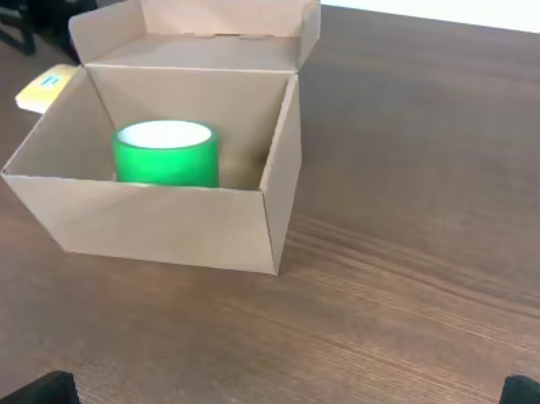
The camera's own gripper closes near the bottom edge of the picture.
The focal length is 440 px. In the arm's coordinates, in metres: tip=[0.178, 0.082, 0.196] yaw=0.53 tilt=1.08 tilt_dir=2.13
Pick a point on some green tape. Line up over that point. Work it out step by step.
Green tape: pixel (165, 150)
Going straight down, the gripper lands: below the picture
Error right in the picture: about -0.104 m
Error up in the picture: about 0.226 m
Picture right, in the arm's axes = (cos(yaw), sin(yaw)) = (cos(0.53), sin(0.53)) = (0.863, 0.506)
Picture up, in the arm's axes = (-sin(yaw), cos(yaw)) = (-0.506, 0.863)
Move = error right * picture right + error up * picture up = -0.104 * (0.863, 0.506) + 0.226 * (-0.506, 0.863) = (-0.204, 0.142) m
Target = tip + move = (0.178, 0.082) + (-0.204, 0.142) = (-0.026, 0.224) m
Length of the move = sqrt((-0.204)^2 + 0.142^2) = 0.249 m
Lined up before moving (within 0.02 m)? 0.249 >= 0.02, so no
